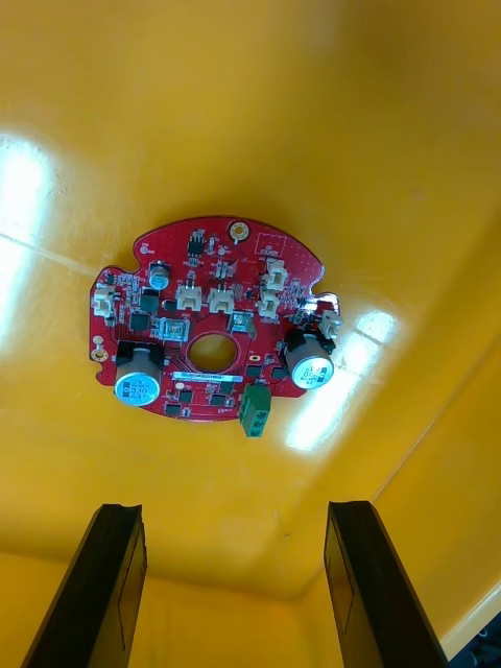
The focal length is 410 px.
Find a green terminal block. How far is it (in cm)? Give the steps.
Location: (255, 409)
Edge pixels: (251, 437), (257, 385)
Size in pixels = √((257 - 251)² + (437 - 385)²) = 52 px
Real size ≈ 2.1 cm
Depth = focal length · real size / size in pixels = 410 · 2.1 / 52 = 16.6 cm
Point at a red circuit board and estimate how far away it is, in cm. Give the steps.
Location: (219, 261)
Edge pixels: (91, 318), (318, 318)
Size in pixels = 318 - 91 = 227 px
Real size ≈ 8.3 cm
Depth = focal length · real size / size in pixels = 410 · 8.3 / 227 = 15.0 cm
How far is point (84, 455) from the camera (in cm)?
18.1
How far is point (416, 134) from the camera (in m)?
0.143
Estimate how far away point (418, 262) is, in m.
0.165
